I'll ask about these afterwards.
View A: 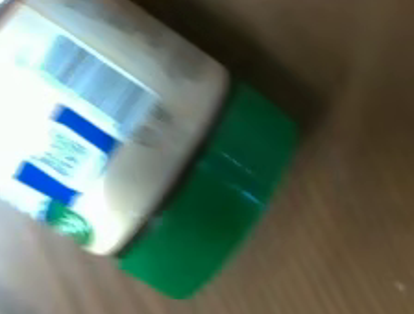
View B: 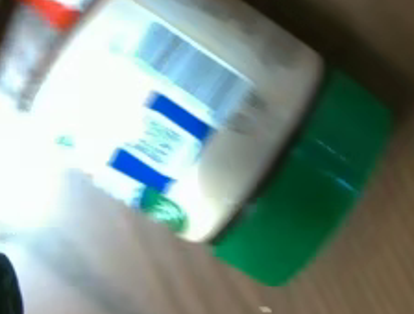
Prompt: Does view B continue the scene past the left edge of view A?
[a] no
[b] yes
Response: [b]

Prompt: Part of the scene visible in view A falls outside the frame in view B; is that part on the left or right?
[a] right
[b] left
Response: [a]

